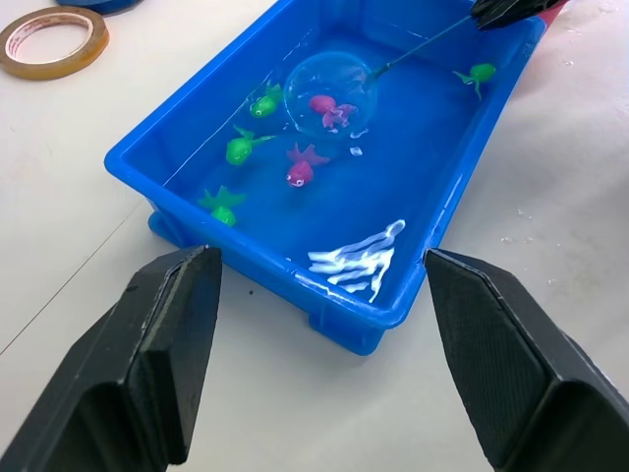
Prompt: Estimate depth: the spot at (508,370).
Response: It's 0.064 m away.

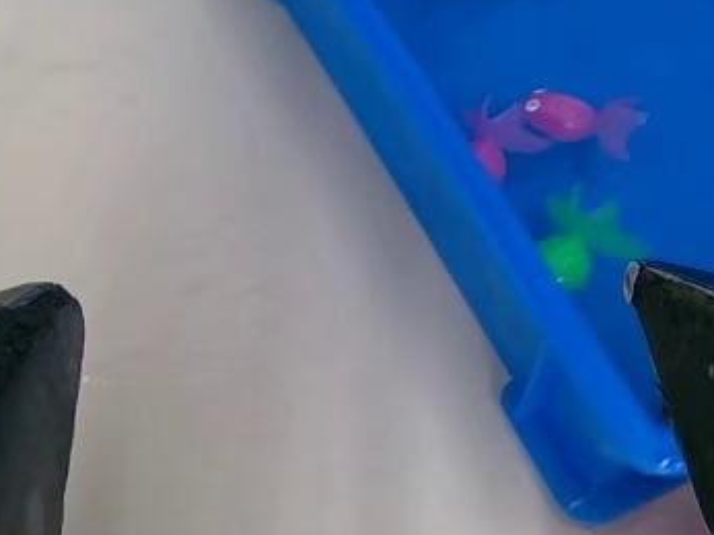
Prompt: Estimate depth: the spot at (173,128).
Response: It's 0.308 m away.

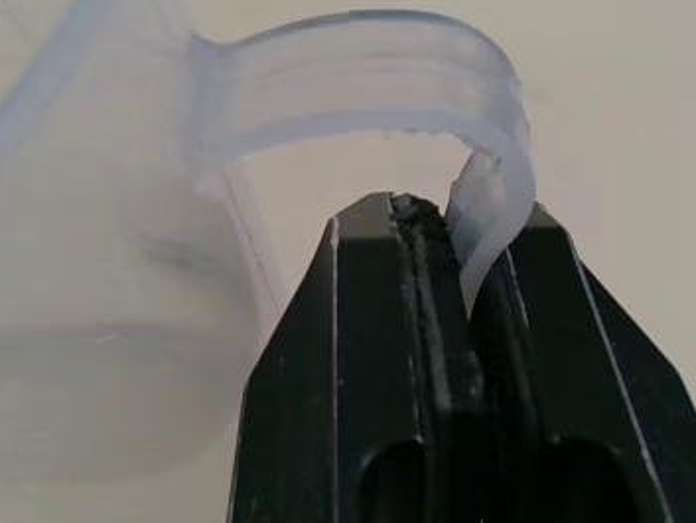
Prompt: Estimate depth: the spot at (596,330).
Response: It's 0.065 m away.

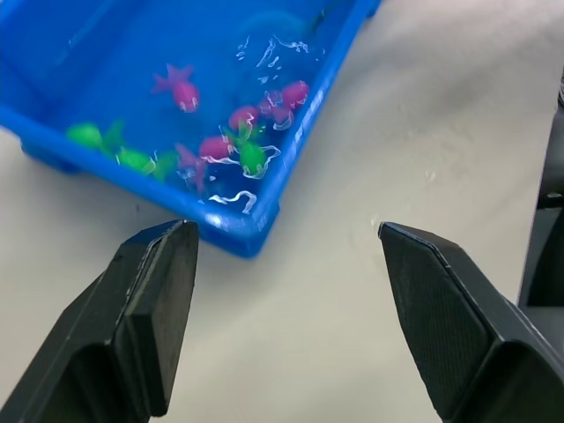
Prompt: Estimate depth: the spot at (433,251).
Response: It's 0.071 m away.

